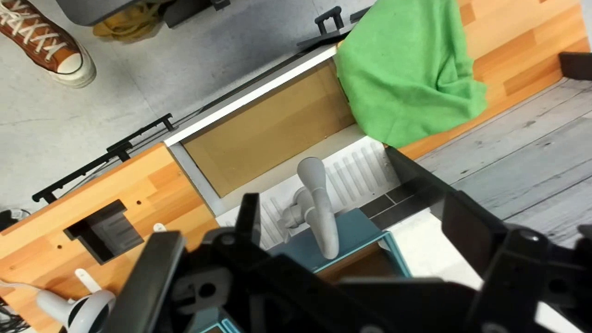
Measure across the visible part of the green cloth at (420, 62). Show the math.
Actual span ≈ 20.0 cm
Edges: (343, 89), (466, 47)
Apparent span = √((466 − 343)² + (89 − 47)²) = 130 px
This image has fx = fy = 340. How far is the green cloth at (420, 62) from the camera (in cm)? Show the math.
Depth = focal length × actual span / apparent span = 340 × 20.0 / 130 = 52.3 cm
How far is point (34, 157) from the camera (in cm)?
110.4
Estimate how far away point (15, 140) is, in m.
1.08
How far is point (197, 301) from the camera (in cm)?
11.3
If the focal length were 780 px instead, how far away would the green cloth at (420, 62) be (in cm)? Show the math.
Depth = focal length × actual span / apparent span = 780 × 20.0 / 130 = 120.0 cm
